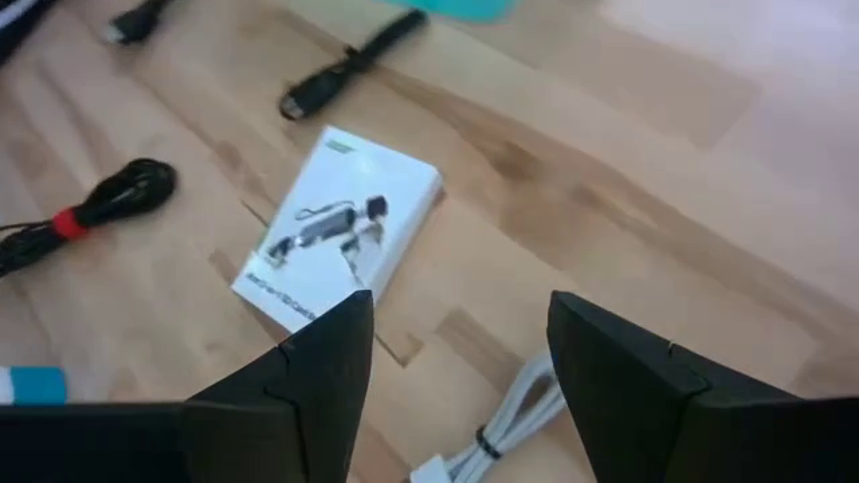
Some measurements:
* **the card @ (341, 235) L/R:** left
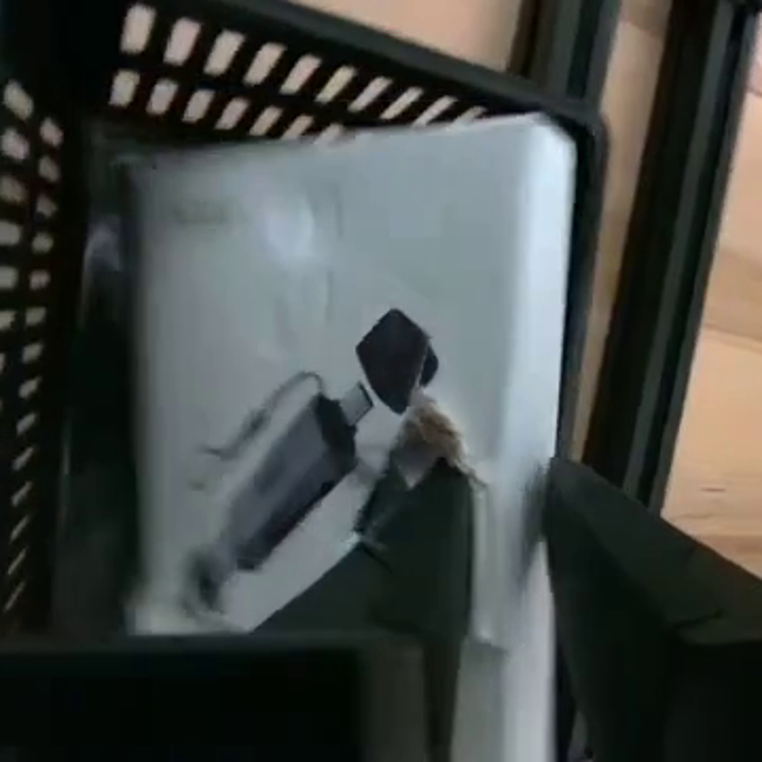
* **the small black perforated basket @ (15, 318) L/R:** left
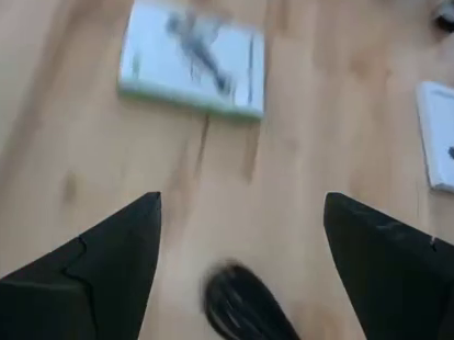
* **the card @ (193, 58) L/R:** left
